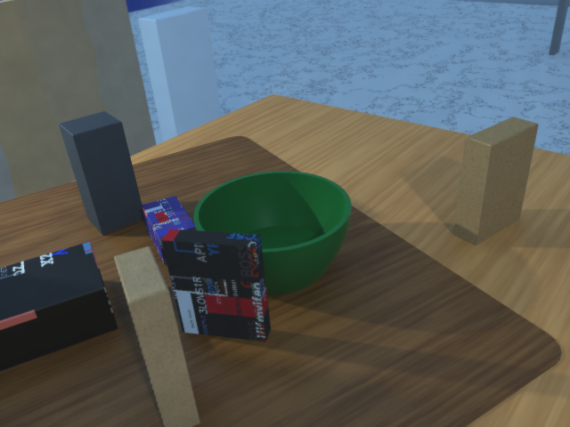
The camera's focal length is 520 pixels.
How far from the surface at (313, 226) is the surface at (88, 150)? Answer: approximately 0.184 m
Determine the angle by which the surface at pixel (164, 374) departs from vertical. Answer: approximately 0°
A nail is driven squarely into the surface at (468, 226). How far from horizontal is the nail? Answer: approximately 0°
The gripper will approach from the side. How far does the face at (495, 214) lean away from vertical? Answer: approximately 0°
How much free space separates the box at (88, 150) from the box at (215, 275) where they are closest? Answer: approximately 0.142 m
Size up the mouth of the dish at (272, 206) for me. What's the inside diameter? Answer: approximately 0.104 m
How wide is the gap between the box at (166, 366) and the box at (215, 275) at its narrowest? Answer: approximately 0.031 m
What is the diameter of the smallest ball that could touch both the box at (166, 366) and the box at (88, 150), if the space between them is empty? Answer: approximately 0.179 m
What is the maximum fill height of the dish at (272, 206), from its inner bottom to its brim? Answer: approximately 0.041 m
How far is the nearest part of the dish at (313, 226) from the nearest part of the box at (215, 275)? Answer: approximately 0.015 m
